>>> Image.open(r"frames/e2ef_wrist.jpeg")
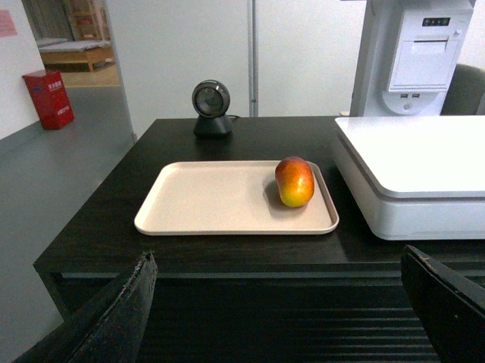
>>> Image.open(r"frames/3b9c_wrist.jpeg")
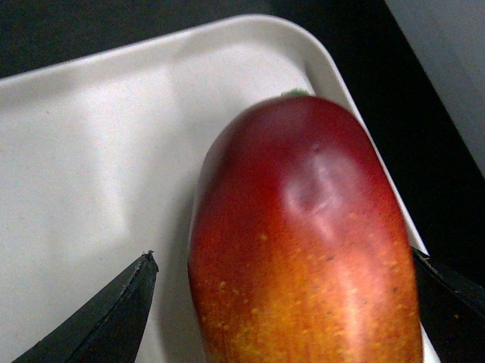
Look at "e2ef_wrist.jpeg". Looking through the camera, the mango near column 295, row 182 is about 46.3 cm away.
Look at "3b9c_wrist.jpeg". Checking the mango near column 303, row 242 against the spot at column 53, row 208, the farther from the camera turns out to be the spot at column 53, row 208.
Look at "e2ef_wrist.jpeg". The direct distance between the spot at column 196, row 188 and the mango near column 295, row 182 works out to 18.8 cm.
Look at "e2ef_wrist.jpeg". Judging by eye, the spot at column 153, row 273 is 10.2 cm from the camera.
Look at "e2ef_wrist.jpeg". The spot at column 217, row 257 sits 40.1 cm from the camera.
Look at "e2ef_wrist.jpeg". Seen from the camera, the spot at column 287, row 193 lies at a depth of 46.1 cm.
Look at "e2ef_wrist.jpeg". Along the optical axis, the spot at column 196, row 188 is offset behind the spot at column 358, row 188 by 10.1 cm.
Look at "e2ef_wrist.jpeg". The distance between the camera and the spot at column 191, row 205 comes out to 50.1 cm.
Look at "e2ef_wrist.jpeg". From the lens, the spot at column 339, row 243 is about 41.1 cm away.
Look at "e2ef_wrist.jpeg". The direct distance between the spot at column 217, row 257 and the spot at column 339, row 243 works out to 16.5 cm.
